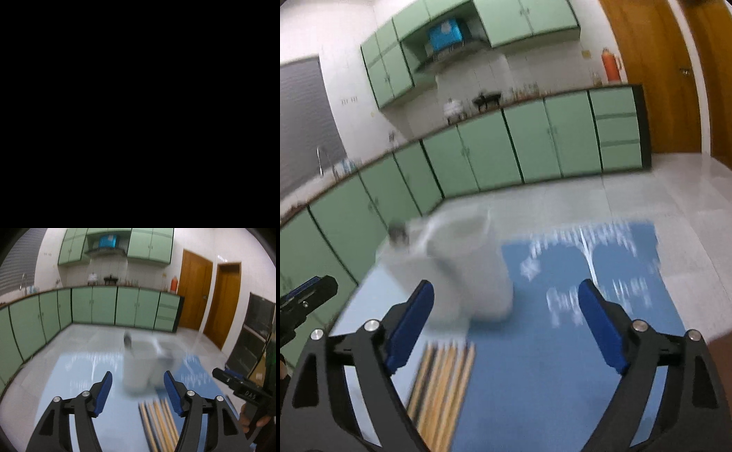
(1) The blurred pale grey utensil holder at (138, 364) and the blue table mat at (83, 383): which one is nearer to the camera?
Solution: blurred pale grey utensil holder
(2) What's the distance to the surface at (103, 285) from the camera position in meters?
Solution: 1.55
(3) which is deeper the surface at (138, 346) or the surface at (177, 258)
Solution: surface at (177, 258)
